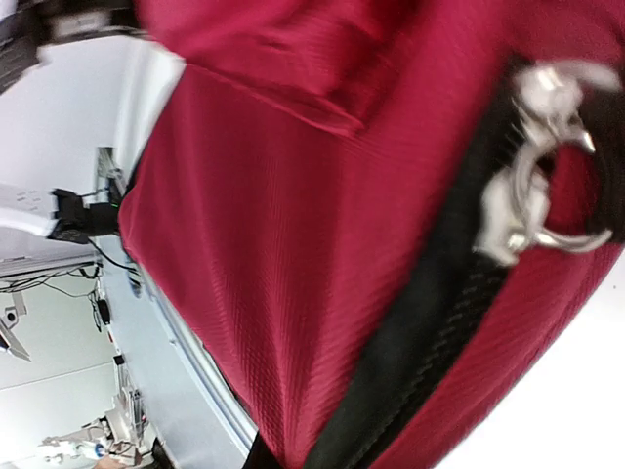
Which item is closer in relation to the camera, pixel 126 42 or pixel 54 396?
pixel 126 42

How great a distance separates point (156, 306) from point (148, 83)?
0.356 m

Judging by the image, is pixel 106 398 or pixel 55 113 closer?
pixel 55 113

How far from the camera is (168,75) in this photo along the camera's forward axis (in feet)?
1.335

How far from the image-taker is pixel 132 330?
0.647m

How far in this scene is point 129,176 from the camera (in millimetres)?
523

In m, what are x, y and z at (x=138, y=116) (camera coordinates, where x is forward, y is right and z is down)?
(0.508, -0.289, -0.205)

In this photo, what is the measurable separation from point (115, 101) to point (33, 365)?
1.525 meters

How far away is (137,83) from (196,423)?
586mm

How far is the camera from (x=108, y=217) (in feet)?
1.788

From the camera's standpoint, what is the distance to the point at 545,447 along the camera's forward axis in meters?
0.137

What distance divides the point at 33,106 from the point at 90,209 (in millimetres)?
255

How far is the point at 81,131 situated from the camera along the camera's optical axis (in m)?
0.586

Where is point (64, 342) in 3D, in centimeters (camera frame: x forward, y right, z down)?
(134.7, -122.0, 54.3)

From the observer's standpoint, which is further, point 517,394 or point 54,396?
point 54,396

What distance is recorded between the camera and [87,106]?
55.7 centimetres

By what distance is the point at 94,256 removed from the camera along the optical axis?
77.5 centimetres

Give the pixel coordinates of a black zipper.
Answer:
[430, 323]
